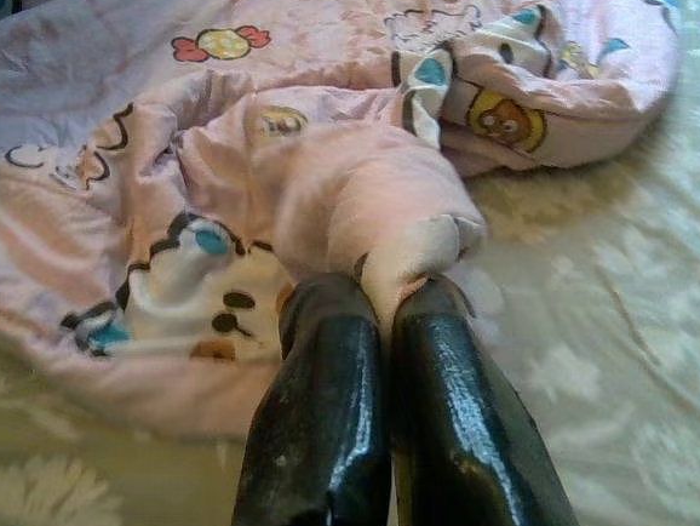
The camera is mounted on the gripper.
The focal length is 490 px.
Input: Could you estimate how far point (613, 97) is from the camera? (Unit: centimeters)
Output: 43.9 cm.
Input: Tell me if point (6, 188) is beyond 80 cm from the camera.
Output: Nope.
Input: how far between point (207, 206) and point (510, 170)
(Unit: centimeters)
Output: 29.8 cm.
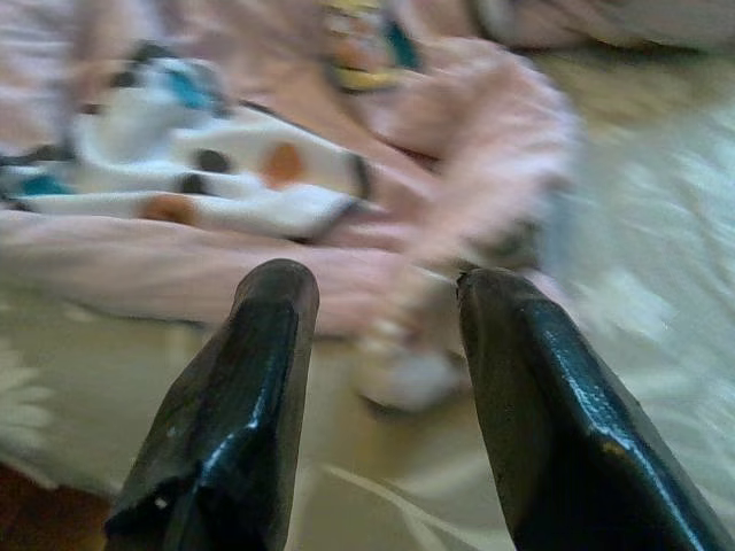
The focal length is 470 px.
Input: Could you estimate how far point (365, 206) is from the camera? (Unit: centimeters)
Output: 24.6 cm.
Input: Tell me if point (420, 309) is beyond 10 cm from the camera.
Output: Yep.
Input: how far between point (106, 139) and point (476, 117)
(Unit: centimeters)
Output: 20.2 cm.
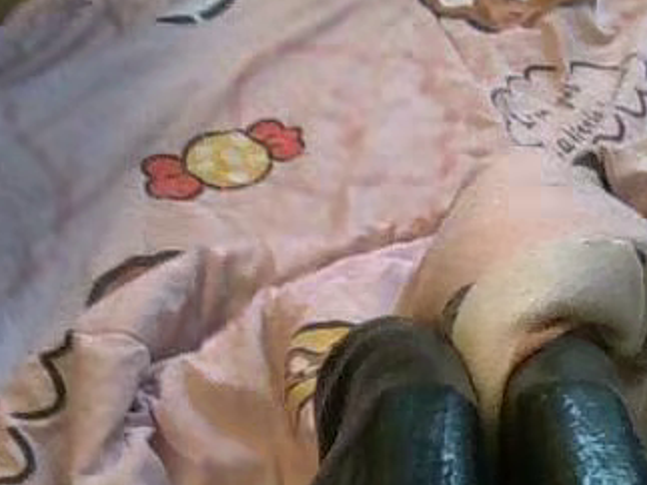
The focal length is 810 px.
Input: Could you estimate how far point (131, 409) is from the camera? (Unit: centimeters)
Output: 39.6 cm.
Input: Tell me if point (143, 277) is beyond 29 cm from the camera.
Output: Yep.
Input: how far between point (443, 7) and point (277, 303)
(Unit: centimeters)
Output: 44.4 cm.
